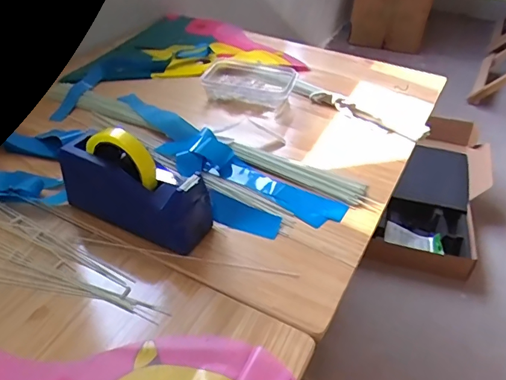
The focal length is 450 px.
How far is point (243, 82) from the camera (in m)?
0.905
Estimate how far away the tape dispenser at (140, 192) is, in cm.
58.7
